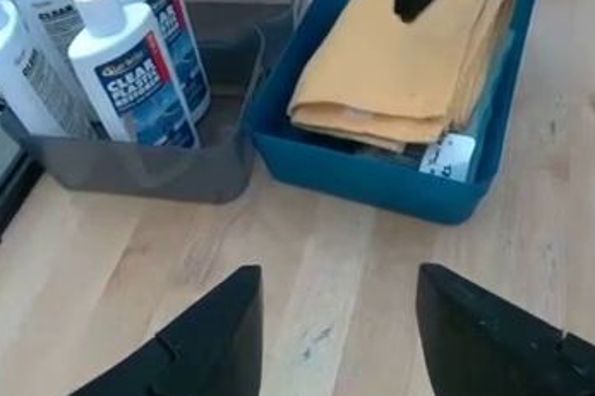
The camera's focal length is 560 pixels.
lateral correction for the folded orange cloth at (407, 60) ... right
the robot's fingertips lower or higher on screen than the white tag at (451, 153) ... lower
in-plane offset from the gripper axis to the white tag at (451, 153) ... 11.4 cm right / 6.3 cm down
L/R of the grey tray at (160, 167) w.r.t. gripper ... left
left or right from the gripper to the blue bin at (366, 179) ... right
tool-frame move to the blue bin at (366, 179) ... 4.8 cm right / 7.8 cm down / 28.5 cm forward
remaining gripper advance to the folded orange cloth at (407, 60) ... 35.1 cm
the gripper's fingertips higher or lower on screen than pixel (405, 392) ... higher
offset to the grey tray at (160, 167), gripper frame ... 10.6 cm left / 7.6 cm down / 30.7 cm forward
